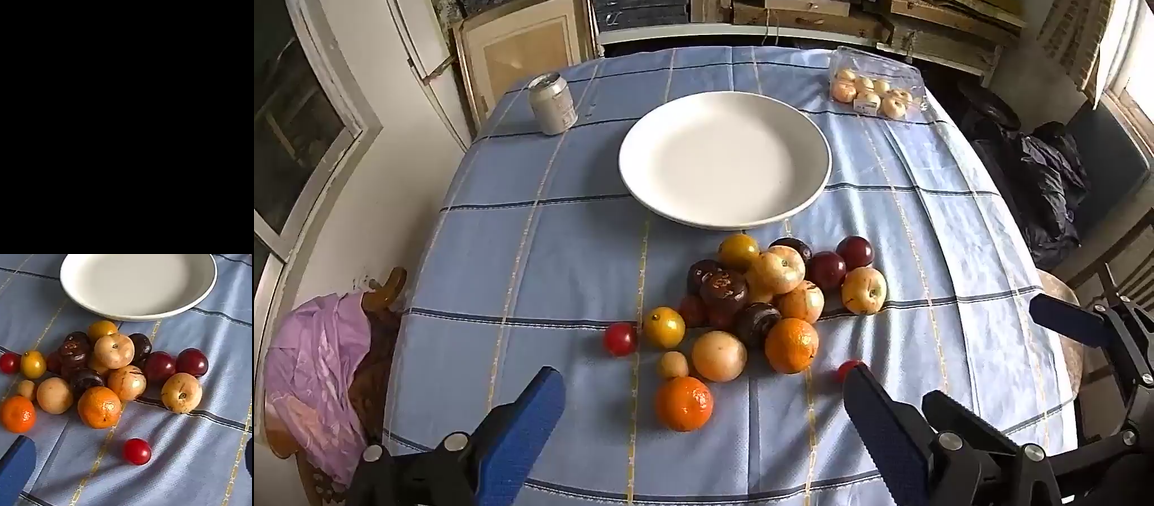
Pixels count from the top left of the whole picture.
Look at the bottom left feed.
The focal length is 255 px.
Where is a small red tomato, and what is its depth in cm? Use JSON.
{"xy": [136, 451], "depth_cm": 25.6}
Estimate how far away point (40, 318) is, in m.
0.379
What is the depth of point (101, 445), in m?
0.280
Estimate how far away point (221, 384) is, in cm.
31.5
